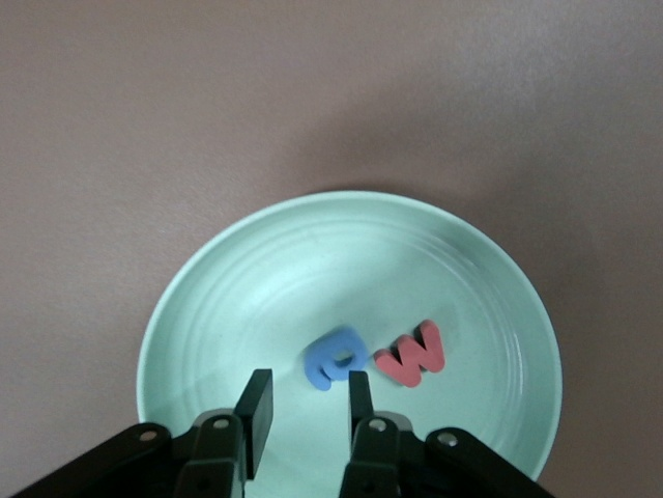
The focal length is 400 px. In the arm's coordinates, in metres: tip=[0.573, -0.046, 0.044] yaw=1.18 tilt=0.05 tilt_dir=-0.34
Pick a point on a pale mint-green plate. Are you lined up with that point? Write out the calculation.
Pale mint-green plate: pixel (374, 261)
Where the gripper would land: (314, 367)
Offset right in the picture ≈ 0.032 m
Offset up in the picture ≈ 0.052 m
Picture right, in the arm's axes = (cos(yaw), sin(yaw)) = (cos(1.18), sin(1.18)) = (0.381, 0.925)
Picture up, in the arm's axes = (-sin(yaw), cos(yaw)) = (-0.925, 0.381)
Move = offset right · picture right + offset up · picture up = 0.032 · (0.381, 0.925) + 0.052 · (-0.925, 0.381) = (-0.036, 0.049) m
New position = tip + move = (0.573, -0.046) + (-0.036, 0.049) = (0.537, 0.003) m
Distance to move = √((-0.036)² + 0.049²) = 0.061 m
Lined up (within 0.02 m)? 0.061 ≥ 0.02, so no
